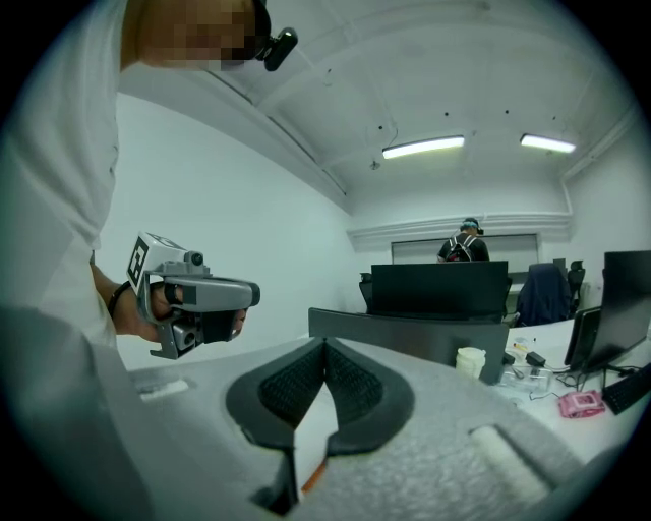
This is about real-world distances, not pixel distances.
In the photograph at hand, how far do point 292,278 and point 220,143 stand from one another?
65.48 inches

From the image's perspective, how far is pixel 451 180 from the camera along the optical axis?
257.2 cm

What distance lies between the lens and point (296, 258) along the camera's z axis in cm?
196.7

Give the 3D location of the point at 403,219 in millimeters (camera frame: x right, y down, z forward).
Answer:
(1725, -905, 3177)

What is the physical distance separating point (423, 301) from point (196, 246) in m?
1.498

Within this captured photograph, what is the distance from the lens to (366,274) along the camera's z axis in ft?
8.797

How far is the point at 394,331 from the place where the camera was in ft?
1.704

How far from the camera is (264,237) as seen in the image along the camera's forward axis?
5.110 ft

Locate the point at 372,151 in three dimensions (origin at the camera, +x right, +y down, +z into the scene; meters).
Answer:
(0.831, -1.942, 2.355)

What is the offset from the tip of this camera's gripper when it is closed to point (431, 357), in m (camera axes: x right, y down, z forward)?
(0.391, 0.304, 0.332)

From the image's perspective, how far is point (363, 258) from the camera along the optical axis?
3.785 metres

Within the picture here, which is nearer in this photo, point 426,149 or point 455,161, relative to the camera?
point 426,149

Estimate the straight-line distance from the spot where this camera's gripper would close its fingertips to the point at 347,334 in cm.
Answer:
58.4

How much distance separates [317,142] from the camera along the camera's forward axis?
247.9 cm

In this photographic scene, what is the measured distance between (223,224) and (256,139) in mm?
1365

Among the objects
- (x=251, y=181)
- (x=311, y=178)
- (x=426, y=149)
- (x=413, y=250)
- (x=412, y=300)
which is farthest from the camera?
(x=413, y=250)

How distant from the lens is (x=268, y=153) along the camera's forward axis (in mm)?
1806

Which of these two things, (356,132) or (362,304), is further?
(362,304)

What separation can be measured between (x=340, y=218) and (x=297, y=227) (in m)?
1.520

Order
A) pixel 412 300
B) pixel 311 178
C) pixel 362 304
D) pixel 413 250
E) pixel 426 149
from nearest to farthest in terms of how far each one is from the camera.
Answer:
pixel 412 300, pixel 426 149, pixel 311 178, pixel 413 250, pixel 362 304

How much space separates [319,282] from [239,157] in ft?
6.407

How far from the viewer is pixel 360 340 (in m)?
0.584

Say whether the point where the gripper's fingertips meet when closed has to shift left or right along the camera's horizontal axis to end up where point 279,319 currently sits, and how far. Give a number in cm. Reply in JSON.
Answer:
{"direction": "left", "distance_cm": 52.2}

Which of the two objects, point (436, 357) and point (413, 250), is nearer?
point (436, 357)

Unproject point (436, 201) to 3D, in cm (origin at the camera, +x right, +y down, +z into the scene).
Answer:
(236.7, -123.6, 276.6)

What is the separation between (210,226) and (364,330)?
1.330 metres

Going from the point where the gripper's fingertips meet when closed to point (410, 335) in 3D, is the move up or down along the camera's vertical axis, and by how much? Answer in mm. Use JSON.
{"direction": "down", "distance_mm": 223}
